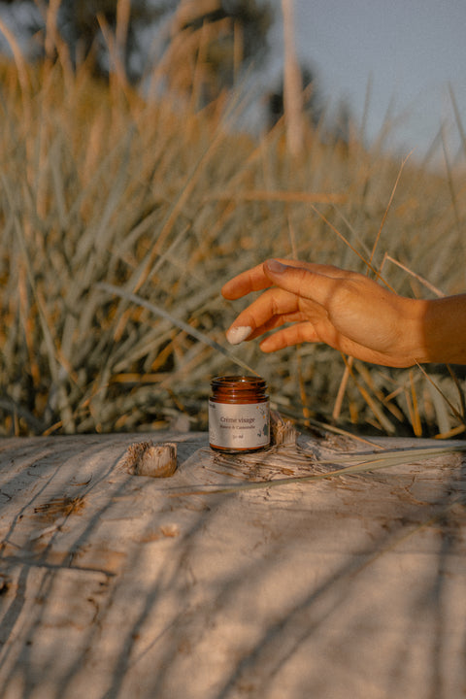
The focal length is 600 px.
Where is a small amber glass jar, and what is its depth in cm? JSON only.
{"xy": [239, 414], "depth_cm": 46.9}
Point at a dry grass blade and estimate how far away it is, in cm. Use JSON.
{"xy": [174, 322], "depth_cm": 52.2}
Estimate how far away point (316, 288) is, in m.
0.437
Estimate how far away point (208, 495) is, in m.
0.413
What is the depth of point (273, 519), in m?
0.388
